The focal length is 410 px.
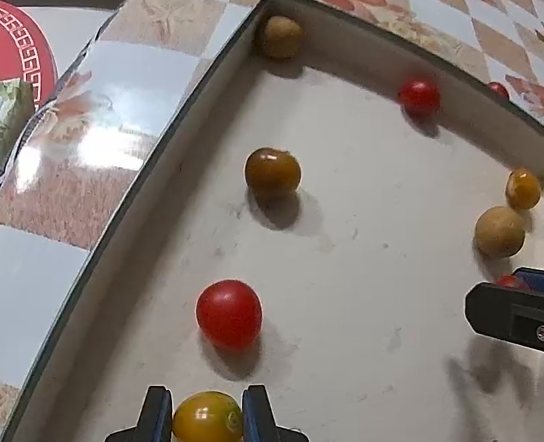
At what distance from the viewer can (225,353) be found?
5.55 inches

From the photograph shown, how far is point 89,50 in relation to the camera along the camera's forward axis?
0.677ft

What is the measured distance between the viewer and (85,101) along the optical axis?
18.8 cm

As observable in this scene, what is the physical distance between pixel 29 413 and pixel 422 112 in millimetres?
231

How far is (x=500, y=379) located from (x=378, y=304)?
0.075m

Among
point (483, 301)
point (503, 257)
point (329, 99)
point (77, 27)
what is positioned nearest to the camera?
point (483, 301)

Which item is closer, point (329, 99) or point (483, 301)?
point (483, 301)

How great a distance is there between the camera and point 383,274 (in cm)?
17.0

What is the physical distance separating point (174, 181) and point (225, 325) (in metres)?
0.071

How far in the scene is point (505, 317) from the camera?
12.5 centimetres

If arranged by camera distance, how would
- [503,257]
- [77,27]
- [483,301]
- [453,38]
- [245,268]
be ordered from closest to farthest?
[483,301], [245,268], [503,257], [453,38], [77,27]

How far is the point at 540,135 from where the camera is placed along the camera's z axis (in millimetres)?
215

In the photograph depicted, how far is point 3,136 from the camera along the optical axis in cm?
32.4

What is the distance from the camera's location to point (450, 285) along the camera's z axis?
0.177 metres

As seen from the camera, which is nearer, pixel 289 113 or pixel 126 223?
pixel 126 223

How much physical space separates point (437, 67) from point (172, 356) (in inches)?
8.13

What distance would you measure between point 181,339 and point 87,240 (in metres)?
0.058

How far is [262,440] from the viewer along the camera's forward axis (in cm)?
8.6

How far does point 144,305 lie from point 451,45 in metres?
0.293

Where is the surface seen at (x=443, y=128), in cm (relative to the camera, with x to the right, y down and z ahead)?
(10.3, -5.8, 22.9)

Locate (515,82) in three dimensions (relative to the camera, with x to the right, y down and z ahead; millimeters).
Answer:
(206, -123, 288)

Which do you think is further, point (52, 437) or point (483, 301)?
point (483, 301)

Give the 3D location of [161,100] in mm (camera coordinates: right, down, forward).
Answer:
(-53, -62, 196)
